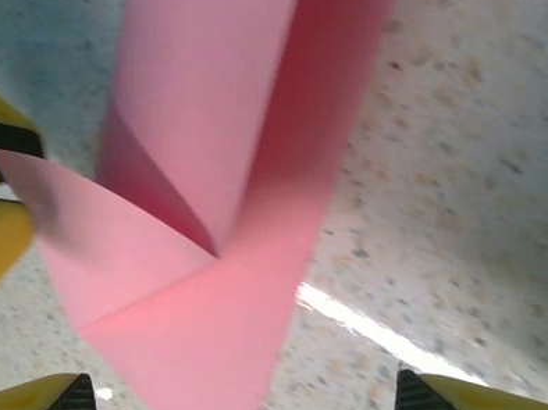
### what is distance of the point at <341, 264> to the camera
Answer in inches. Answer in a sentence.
The point at <341, 264> lies at roughly 5.2 inches from the camera.

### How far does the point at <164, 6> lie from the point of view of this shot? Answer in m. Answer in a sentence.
The point at <164, 6> sits 0.163 meters from the camera.

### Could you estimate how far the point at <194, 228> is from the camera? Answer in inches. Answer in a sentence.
Measured from the camera, the point at <194, 228> is 6.5 inches away.

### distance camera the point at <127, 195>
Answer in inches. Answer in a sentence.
In this image, the depth of the point at <127, 195> is roughly 7.3 inches.

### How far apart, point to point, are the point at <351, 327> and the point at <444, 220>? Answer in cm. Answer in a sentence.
Between the point at <351, 327> and the point at <444, 220>, the distance is 3.6 centimeters.

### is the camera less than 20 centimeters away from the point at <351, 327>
yes

